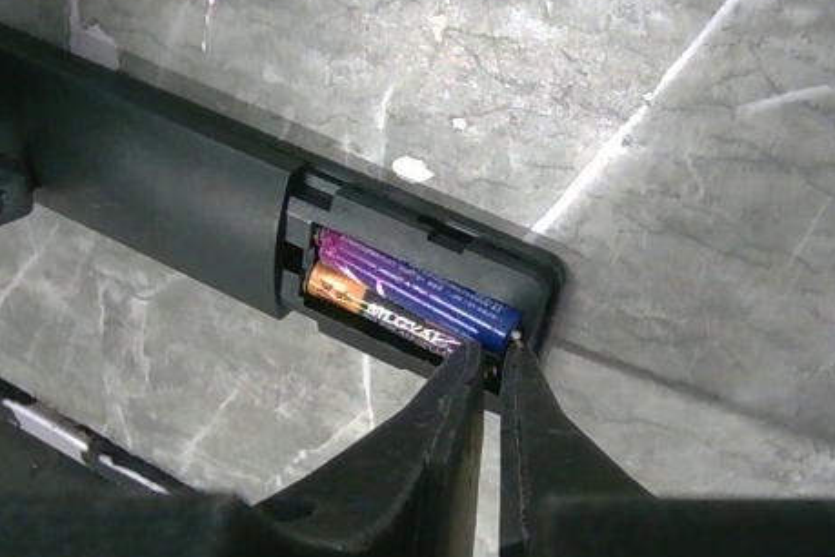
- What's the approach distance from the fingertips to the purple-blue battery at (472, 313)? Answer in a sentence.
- Only counting the approach direction, the purple-blue battery at (472, 313) is forward of the fingertip plane by 0.4 inches.
